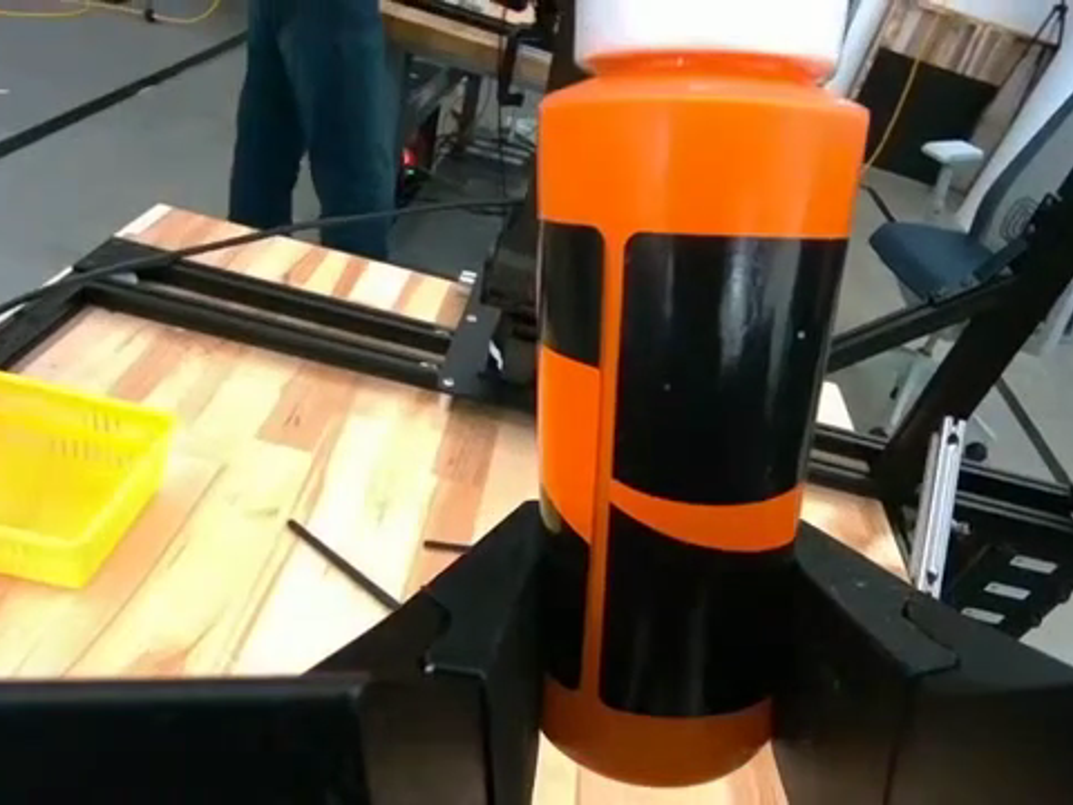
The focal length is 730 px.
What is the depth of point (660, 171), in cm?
6.8
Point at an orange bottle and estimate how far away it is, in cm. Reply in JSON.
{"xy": [700, 155], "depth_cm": 6.7}
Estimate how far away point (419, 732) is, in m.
0.042
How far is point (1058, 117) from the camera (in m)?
2.213
